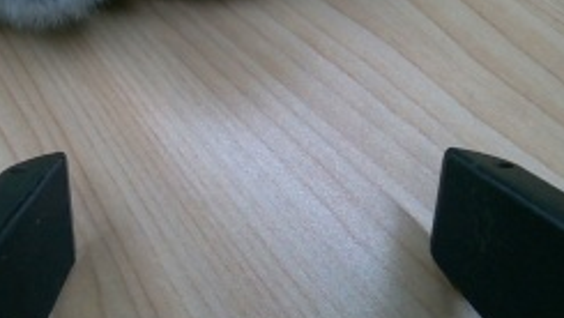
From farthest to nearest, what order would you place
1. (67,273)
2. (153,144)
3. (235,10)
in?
(235,10)
(153,144)
(67,273)

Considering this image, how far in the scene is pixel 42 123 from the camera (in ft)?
0.367

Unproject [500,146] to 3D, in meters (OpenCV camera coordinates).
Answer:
(0.050, -0.003, 0.125)

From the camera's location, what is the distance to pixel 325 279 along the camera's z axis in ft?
0.342

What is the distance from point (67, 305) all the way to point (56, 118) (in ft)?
0.145

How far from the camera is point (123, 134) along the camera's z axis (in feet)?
0.372

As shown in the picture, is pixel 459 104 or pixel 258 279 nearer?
pixel 258 279

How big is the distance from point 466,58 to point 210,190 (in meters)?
0.076

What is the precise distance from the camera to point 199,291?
0.099 metres

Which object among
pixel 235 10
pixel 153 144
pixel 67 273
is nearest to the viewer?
pixel 67 273

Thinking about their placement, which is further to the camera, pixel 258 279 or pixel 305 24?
pixel 305 24

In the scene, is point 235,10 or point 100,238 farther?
point 235,10

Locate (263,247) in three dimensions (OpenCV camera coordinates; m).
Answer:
(-0.004, 0.018, 0.106)

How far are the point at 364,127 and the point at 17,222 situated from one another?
0.082 m

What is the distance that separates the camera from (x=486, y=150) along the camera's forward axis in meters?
0.124

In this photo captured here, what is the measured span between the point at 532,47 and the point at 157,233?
0.108 meters

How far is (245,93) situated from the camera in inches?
4.85

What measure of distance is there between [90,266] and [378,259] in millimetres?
59

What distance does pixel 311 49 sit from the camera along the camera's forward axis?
0.132m

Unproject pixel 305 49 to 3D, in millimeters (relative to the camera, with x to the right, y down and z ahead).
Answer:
(6, -29, 132)

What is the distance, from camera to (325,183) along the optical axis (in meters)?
0.115

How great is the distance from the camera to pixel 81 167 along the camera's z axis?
108 mm

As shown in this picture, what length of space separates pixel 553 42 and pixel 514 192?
0.280 ft
